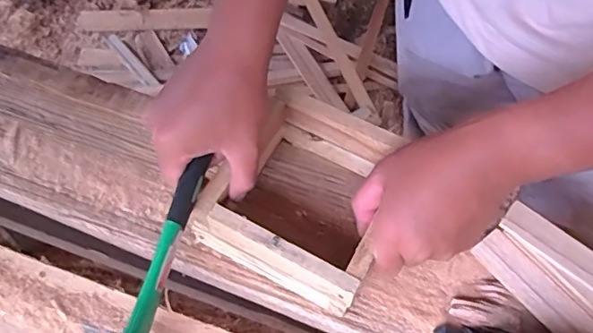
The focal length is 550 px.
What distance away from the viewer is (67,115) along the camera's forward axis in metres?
0.578

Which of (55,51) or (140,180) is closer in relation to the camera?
(140,180)

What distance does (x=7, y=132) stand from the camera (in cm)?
56.6

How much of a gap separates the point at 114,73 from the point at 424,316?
3.731ft

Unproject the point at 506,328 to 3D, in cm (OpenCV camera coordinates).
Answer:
(17.2, 13.3, 44.9)

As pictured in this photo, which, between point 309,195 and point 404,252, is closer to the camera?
point 404,252

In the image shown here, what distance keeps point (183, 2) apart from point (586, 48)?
1.281m

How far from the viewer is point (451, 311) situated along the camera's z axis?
18.37 inches

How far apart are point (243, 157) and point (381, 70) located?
1105mm

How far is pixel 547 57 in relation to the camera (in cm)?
47.3

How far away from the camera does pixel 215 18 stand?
0.425 metres

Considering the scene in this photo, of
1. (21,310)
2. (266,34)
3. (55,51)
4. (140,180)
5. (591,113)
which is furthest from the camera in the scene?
(55,51)

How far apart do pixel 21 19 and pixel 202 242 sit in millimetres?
1247

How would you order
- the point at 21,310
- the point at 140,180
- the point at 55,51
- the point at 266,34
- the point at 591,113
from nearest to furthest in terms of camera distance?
1. the point at 591,113
2. the point at 266,34
3. the point at 21,310
4. the point at 140,180
5. the point at 55,51

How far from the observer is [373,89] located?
1428 millimetres

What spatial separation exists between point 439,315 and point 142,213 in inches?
11.39

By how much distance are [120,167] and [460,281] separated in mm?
343

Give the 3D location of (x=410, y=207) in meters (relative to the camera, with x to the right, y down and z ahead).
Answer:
(0.087, 0.031, 0.419)

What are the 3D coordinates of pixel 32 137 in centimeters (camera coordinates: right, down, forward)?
(-27.1, -3.0, 56.3)

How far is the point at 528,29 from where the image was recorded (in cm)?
47.6

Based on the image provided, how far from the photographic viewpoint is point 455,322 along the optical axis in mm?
465

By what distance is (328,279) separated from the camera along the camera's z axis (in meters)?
0.429

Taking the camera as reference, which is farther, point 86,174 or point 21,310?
point 86,174
